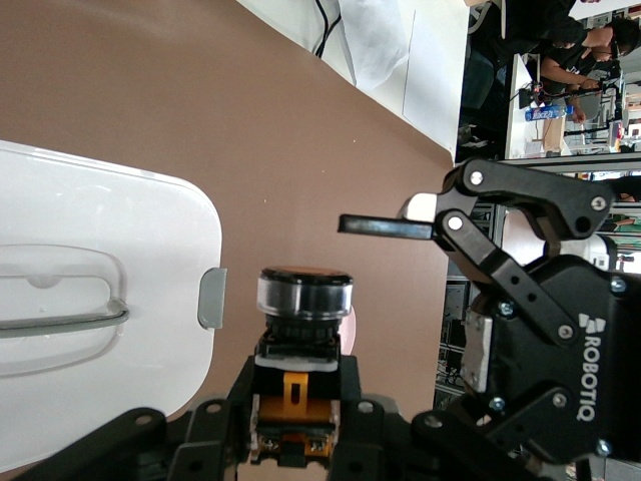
depth to the spot at x=601, y=426 - 186 millimeters
the spot at x=433, y=43 camera depth - 1130 millimeters
measured distance the spot at x=236, y=364 to the spot at x=433, y=43 - 1038 millimeters
the spot at x=105, y=328 z-depth - 328 millimeters
3D distance between the spot at x=251, y=216 and the spot at x=105, y=328 - 339 millimeters
